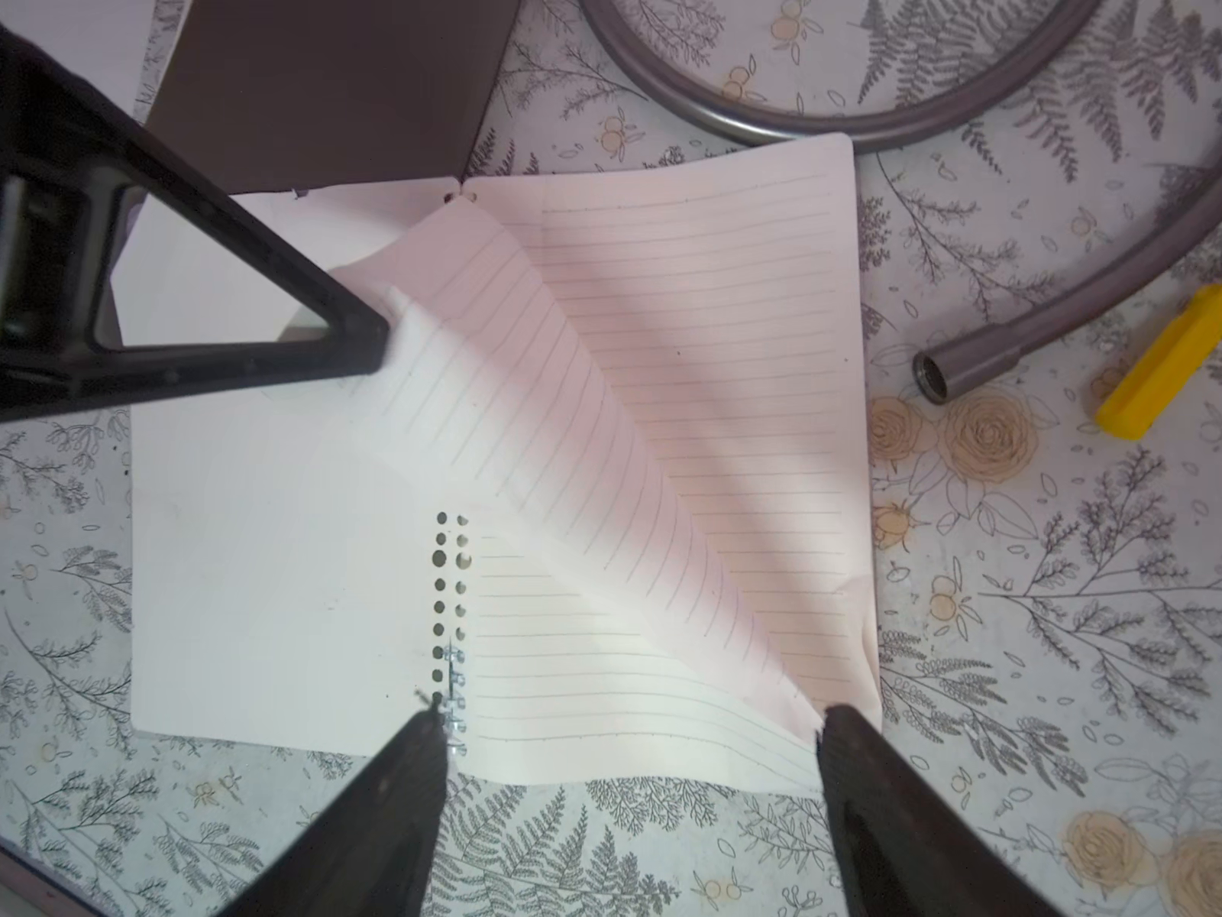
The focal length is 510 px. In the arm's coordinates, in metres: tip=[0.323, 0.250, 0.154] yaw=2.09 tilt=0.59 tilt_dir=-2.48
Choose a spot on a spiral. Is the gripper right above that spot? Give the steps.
Spiral: at (454, 684)
Where the gripper would land: (662, 617)
Offset right in the picture ≈ -0.098 m
Offset up in the picture ≈ -0.032 m
Picture right, in the arm's axes = (cos(yaw), sin(yaw)) = (cos(2.09), sin(2.09)) = (-0.496, 0.868)
Picture up, in the arm's axes = (-sin(yaw), cos(yaw)) = (-0.868, -0.496)
Move = offset right * picture right + offset up * picture up = -0.098 * (-0.496, 0.868) + (-0.032) * (-0.868, -0.496) = (0.076, -0.069) m
New position = tip + move = (0.323, 0.250) + (0.076, -0.069) = (0.399, 0.181) m
Distance to move = sqrt(0.076^2 + (-0.069)^2) = 0.103 m
Lined up (within 0.02 m)? 0.103 >= 0.02, so no
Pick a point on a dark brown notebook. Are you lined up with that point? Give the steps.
Dark brown notebook: at (337, 89)
Where the gripper would land: (662, 617)
Offset right in the picture ≈ -0.169 m
Offset up in the picture ≈ 0.245 m
Picture right, in the arm's axes = (cos(yaw), sin(yaw)) = (cos(2.09), sin(2.09)) = (-0.496, 0.868)
Picture up, in the arm's axes = (-sin(yaw), cos(yaw)) = (-0.868, -0.496)
Move = offset right * picture right + offset up * picture up = -0.169 * (-0.496, 0.868) + 0.245 * (-0.868, -0.496) = (-0.129, -0.268) m
New position = tip + move = (0.323, 0.250) + (-0.129, -0.268) = (0.194, -0.018) m
Distance to move = sqrt((-0.129)^2 + (-0.268)^2) = 0.297 m
Lined up (within 0.02 m)? 0.297 >= 0.02, so no
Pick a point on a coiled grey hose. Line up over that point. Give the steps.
Coiled grey hose: at (978, 94)
Where the gripper would land: (662, 617)
Offset right in the picture ≈ 0.130 m
Offset up in the picture ≈ 0.202 m
Picture right, in the arm's axes = (cos(yaw), sin(yaw)) = (cos(2.09), sin(2.09)) = (-0.496, 0.868)
Picture up, in the arm's axes = (-sin(yaw), cos(yaw)) = (-0.868, -0.496)
Move = offset right * picture right + offset up * picture up = 0.130 * (-0.496, 0.868) + 0.202 * (-0.868, -0.496) = (-0.240, 0.013) m
New position = tip + move = (0.323, 0.250) + (-0.240, 0.013) = (0.083, 0.263) m
Distance to move = sqrt((-0.240)^2 + 0.013^2) = 0.240 m
Lined up to begin with (within 0.02 m)? 0.240 >= 0.02, so no
